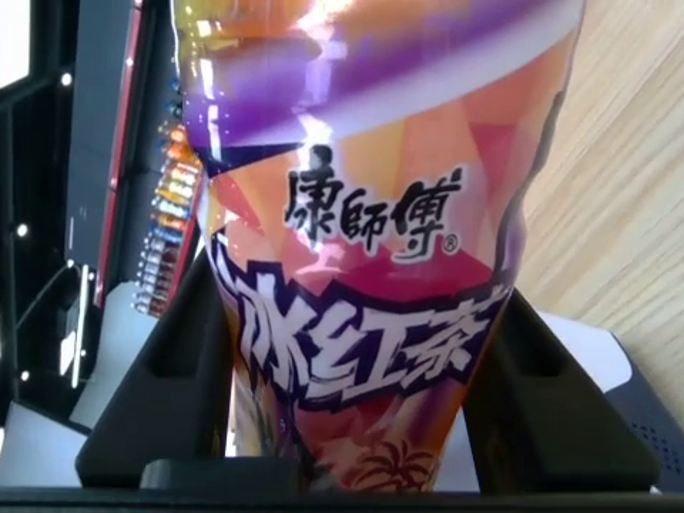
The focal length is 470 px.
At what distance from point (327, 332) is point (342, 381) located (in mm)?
10

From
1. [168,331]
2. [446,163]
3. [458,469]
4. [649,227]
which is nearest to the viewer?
[446,163]

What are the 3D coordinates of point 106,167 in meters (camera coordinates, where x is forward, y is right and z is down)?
(1.986, -1.048, -0.396)

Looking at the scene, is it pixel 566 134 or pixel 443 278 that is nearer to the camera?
pixel 443 278

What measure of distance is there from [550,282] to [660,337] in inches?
2.67

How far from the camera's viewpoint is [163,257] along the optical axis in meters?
2.105

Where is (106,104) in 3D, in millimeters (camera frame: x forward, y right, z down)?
(1875, -990, -638)

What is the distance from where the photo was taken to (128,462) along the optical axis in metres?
0.063

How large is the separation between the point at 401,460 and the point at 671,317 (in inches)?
5.31

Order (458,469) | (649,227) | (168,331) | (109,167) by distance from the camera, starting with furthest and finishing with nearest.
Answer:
(109,167) → (649,227) → (458,469) → (168,331)

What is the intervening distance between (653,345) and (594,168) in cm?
9.8

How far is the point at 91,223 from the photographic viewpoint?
212.1 centimetres

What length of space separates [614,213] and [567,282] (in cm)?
3.7

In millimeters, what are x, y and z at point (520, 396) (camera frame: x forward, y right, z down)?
(78, 29, 23)

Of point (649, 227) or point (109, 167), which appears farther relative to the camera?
point (109, 167)

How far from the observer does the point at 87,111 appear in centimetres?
188.4

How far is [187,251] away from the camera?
2.091 m

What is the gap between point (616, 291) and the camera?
20.0 cm

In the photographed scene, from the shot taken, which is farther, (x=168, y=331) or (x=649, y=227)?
(x=649, y=227)

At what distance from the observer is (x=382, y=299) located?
0.227 feet

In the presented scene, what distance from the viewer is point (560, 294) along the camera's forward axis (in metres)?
0.231

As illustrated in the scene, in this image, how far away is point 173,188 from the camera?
194.4 cm

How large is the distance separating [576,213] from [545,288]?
4.0 centimetres
